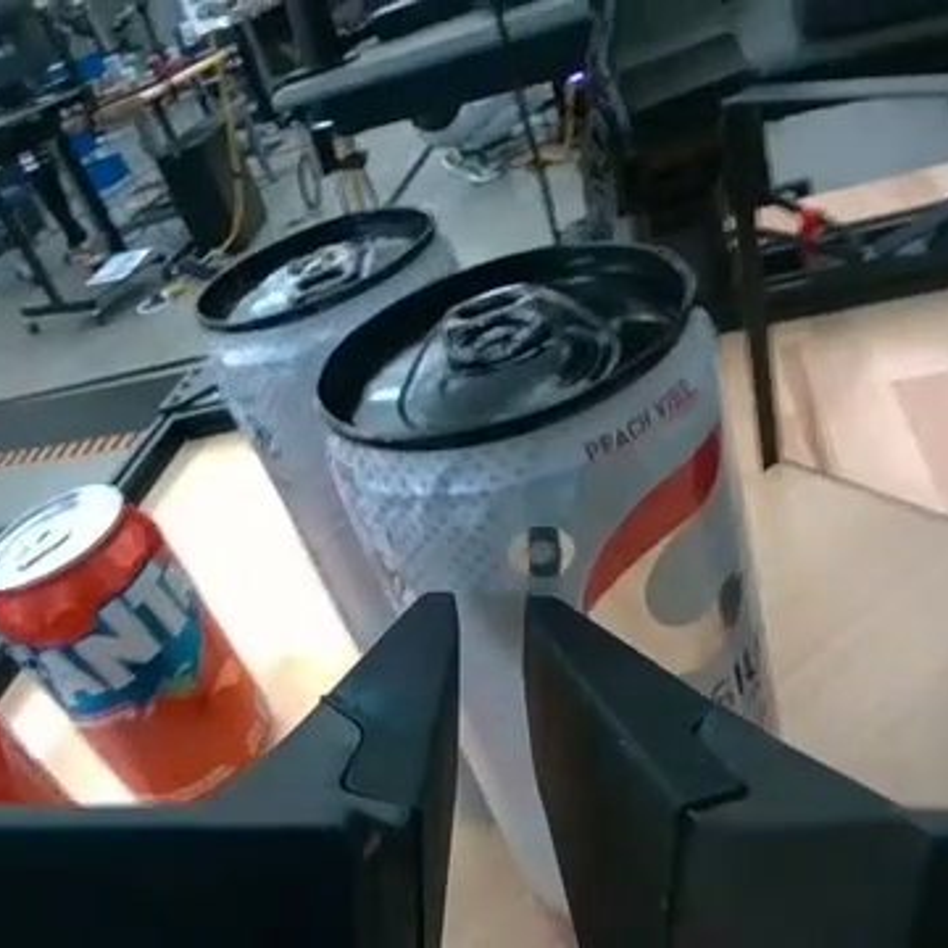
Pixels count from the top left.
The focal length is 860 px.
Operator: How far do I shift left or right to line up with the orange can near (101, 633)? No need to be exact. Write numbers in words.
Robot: eleven centimetres left
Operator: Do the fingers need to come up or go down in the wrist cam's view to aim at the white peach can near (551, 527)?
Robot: up
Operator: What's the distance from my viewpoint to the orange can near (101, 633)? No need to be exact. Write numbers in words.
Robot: twenty-eight centimetres
